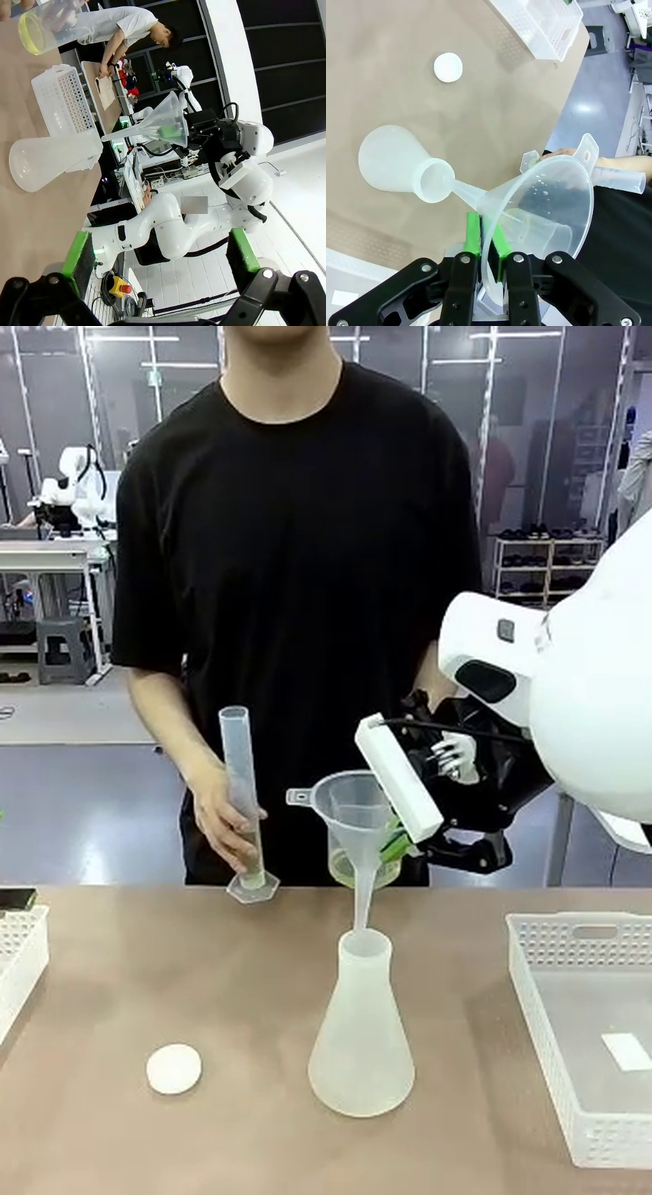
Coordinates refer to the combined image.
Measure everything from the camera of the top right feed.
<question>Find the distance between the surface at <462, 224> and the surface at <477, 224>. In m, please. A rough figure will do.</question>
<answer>0.38 metres</answer>
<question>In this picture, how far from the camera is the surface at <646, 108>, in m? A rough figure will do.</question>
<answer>4.05 metres</answer>
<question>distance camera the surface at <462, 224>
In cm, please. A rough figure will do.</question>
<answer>50 centimetres</answer>
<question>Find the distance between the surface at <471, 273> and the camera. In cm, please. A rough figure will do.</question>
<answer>9 centimetres</answer>
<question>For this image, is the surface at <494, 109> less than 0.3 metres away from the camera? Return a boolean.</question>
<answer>false</answer>
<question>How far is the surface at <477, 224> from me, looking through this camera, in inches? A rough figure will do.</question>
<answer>5 inches</answer>
